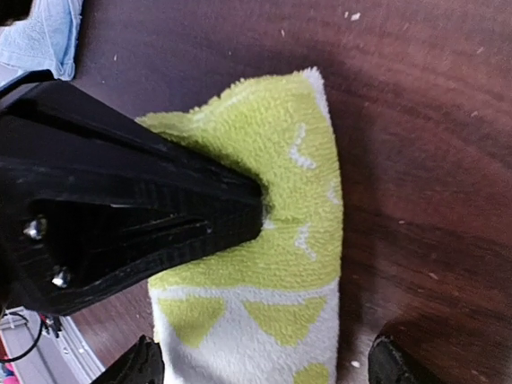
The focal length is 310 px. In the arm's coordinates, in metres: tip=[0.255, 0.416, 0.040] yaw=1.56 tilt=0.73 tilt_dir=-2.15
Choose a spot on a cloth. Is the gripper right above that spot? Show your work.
Cloth: at (246, 315)
Where the gripper would land: (264, 354)
Error right in the image ≈ 0.000 m
Error up in the image ≈ 0.018 m
Image right, in the arm's axes = (cos(yaw), sin(yaw)) = (cos(1.56), sin(1.56)) = (0.011, 1.000)
Image up, in the arm's axes = (-sin(yaw), cos(yaw)) = (-1.000, 0.011)
Move = error right × image right + error up × image up = 0.000 × (0.011, 1.000) + 0.018 × (-1.000, 0.011) = (-0.018, 0.000) m
Goal = tip + move = (0.255, 0.416) + (-0.018, 0.000) = (0.237, 0.416) m
Length of the move = √((-0.018)² + 0.000²) = 0.018 m
Lined up (within 0.02 m)? 0.018 < 0.02, so yes
